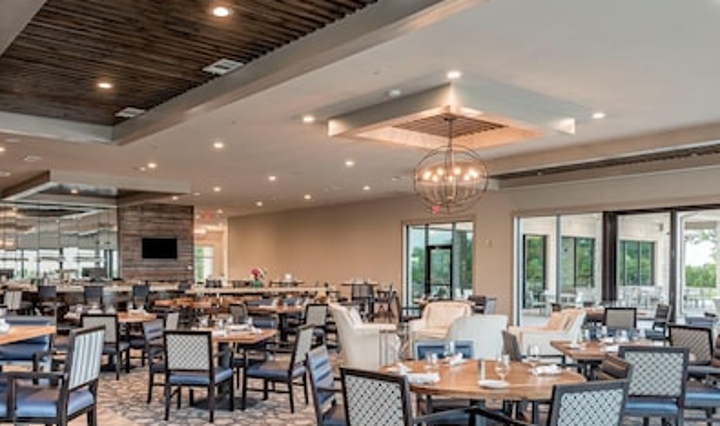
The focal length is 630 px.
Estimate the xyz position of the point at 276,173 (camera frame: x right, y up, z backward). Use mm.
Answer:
(-1754, 801, -12915)

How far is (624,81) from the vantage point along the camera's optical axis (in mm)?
7198

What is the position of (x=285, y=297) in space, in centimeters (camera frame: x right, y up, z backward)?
(-153, -172, -1252)

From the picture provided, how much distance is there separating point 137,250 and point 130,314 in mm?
9010

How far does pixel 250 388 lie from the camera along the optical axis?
7.36 meters

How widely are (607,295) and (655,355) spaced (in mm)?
8673

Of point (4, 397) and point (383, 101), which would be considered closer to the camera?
point (4, 397)

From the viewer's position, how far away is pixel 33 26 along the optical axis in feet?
17.3

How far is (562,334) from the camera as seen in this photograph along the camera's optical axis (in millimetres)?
8323

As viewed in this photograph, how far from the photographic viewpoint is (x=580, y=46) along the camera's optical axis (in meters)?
6.00

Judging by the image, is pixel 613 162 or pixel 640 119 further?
pixel 613 162

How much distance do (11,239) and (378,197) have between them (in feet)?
33.0

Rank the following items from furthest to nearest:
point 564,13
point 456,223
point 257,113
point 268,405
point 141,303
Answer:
point 456,223, point 141,303, point 257,113, point 268,405, point 564,13

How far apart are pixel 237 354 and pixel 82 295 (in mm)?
6136

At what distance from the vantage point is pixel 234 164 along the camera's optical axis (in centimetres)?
1172

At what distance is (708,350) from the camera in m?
6.57

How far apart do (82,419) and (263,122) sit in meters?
4.41

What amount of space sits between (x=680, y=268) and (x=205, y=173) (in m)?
9.39

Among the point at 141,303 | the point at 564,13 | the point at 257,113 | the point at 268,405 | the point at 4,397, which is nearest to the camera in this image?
the point at 4,397

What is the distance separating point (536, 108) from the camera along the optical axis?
7893mm

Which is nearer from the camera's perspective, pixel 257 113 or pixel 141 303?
pixel 257 113

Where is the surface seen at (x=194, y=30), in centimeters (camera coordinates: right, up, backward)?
(-145, 159, -545)

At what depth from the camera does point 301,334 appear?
6.02 m
